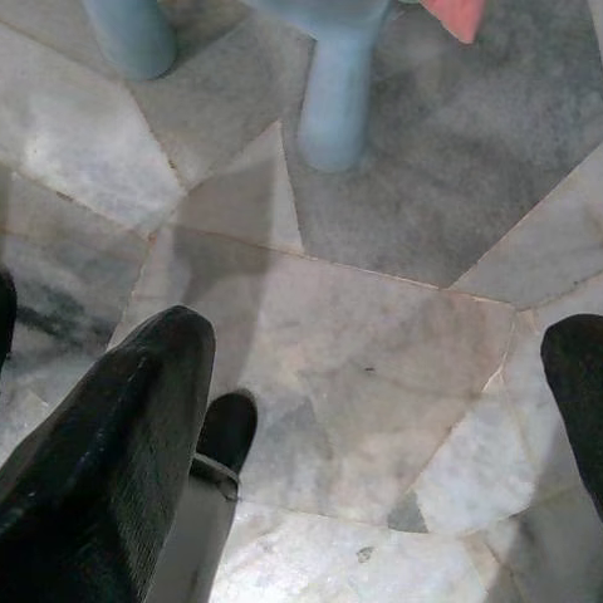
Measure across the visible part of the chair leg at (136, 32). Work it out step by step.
Real span ≈ 8.2 cm
Edges: (100, 46), (167, 21)
Apparent span = sqrt((167 - 100)^2 + (46 - 21)^2) = 72 px
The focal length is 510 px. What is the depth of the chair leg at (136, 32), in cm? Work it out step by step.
Distance = focal length * real span / apparent span = 510 * 8.2 / 72 = 58.1 cm
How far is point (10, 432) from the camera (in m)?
0.599
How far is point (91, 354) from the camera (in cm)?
61.6
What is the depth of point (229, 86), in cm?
64.6
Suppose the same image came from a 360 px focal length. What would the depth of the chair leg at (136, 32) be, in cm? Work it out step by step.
Distance = focal length * real span / apparent span = 360 * 8.2 / 72 = 41.0 cm
